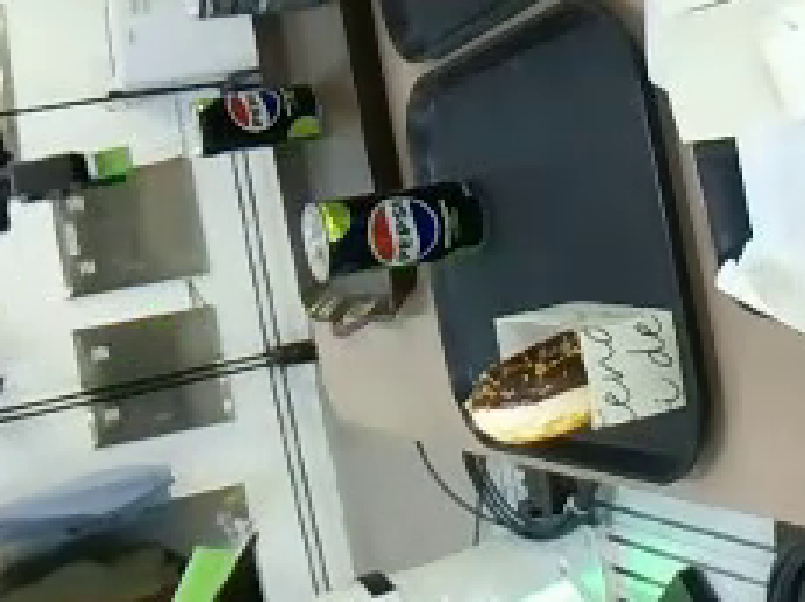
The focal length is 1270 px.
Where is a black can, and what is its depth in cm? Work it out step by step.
Position in the image: (267, 117)
Opposite edges: (200, 127), (317, 106)
Apparent size = √((317 − 200)² + (127 − 106)²) = 119 px
Physical size ≈ 10.9 cm
Depth = focal length × physical size / apparent size = 1270 × 10.9 / 119 = 116.3 cm
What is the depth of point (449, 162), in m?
0.88
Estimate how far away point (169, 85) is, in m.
3.58
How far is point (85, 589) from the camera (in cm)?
326.1
